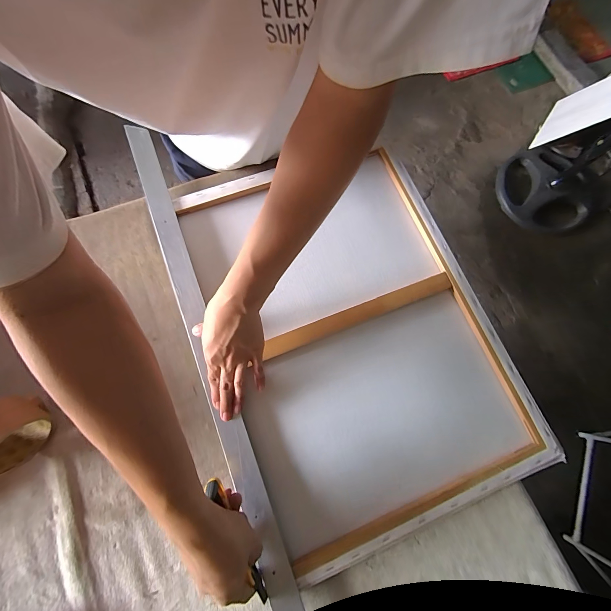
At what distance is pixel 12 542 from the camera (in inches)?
15.02

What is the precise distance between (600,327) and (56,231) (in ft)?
5.985

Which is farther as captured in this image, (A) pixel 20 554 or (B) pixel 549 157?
(B) pixel 549 157

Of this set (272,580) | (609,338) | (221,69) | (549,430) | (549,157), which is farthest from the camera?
(549,157)

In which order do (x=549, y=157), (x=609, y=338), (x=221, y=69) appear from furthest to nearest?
(x=549, y=157)
(x=609, y=338)
(x=221, y=69)

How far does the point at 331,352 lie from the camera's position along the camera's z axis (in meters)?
0.469

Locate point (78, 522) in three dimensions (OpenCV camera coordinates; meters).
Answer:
(-0.302, 0.288, 0.386)

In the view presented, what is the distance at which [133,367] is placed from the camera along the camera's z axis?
0.839 feet

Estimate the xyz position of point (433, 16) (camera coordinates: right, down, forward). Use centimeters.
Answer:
(7.9, -17.8, 18.0)

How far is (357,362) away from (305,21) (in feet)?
1.312

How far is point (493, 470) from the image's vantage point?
41.7 centimetres

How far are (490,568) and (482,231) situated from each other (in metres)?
1.391

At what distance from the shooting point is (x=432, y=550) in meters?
0.406

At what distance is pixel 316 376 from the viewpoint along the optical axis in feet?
1.503

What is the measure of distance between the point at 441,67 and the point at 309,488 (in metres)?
0.478

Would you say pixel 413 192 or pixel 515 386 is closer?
pixel 515 386

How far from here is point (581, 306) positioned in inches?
50.24

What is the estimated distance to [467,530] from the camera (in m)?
0.413

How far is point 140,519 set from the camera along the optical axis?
1.297 feet

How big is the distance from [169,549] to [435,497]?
37.0 centimetres

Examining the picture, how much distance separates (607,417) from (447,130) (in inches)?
59.08

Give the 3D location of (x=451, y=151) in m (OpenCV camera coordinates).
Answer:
(0.763, -0.803, 1.521)

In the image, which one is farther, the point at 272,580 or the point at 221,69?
the point at 272,580
